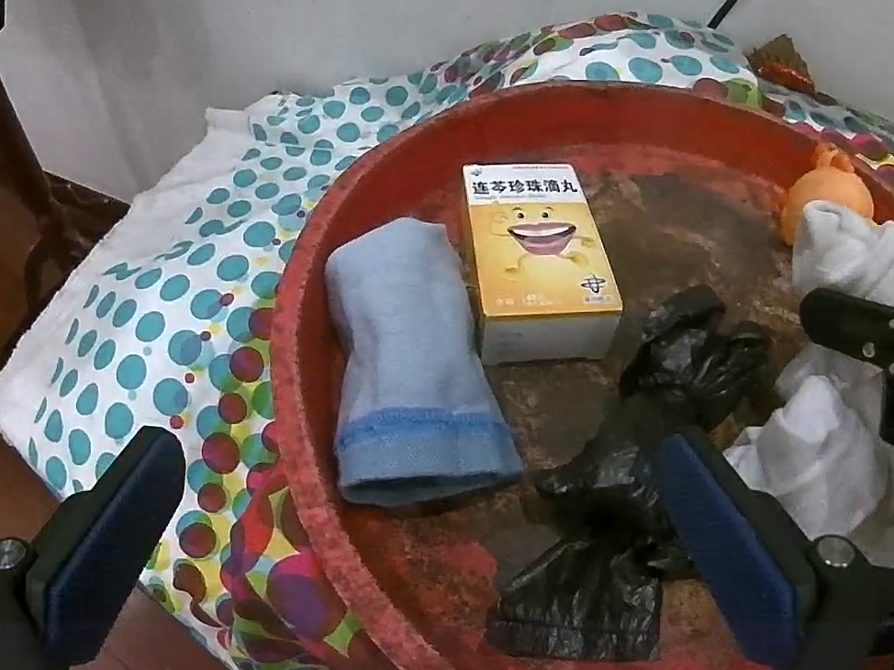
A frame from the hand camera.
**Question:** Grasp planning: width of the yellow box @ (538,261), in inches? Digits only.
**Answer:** 2.1

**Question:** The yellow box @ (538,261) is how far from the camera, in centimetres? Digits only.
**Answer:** 20.6

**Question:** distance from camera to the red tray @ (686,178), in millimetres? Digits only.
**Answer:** 291

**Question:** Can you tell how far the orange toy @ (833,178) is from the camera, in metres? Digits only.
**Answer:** 0.214

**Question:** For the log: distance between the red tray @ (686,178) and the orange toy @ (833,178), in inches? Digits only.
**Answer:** 3.6

